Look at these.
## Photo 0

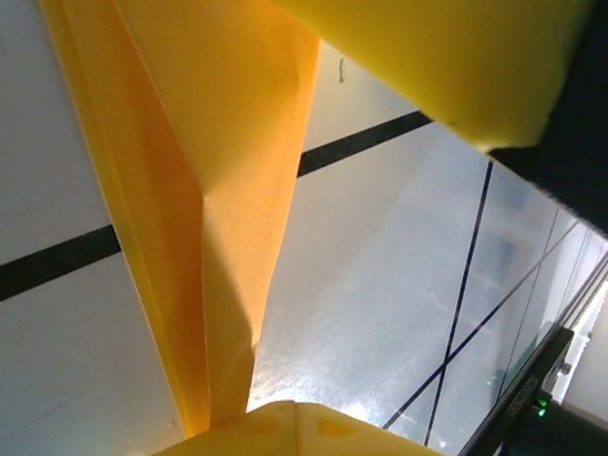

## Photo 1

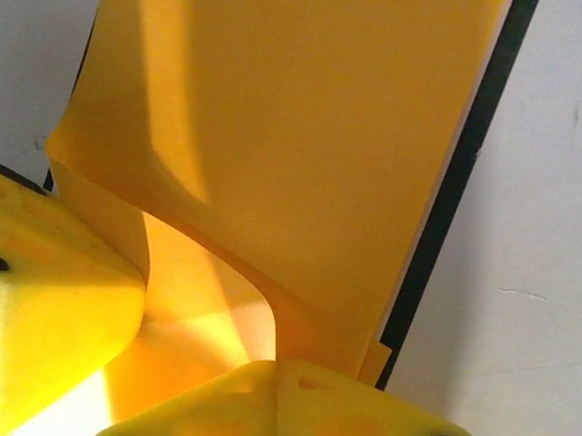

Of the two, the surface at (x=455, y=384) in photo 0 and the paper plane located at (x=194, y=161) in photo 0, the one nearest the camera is the paper plane located at (x=194, y=161) in photo 0.
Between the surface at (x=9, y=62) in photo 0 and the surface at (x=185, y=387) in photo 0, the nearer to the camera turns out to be the surface at (x=9, y=62) in photo 0.
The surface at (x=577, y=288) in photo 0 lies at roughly 0.401m from the camera.
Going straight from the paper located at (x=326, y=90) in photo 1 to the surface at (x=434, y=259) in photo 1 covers 0.038m.
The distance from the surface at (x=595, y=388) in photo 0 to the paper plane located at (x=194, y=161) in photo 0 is 0.724m.
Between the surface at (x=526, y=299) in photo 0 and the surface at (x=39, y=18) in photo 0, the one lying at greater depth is the surface at (x=526, y=299) in photo 0.
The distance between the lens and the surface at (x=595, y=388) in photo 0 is 0.642m.
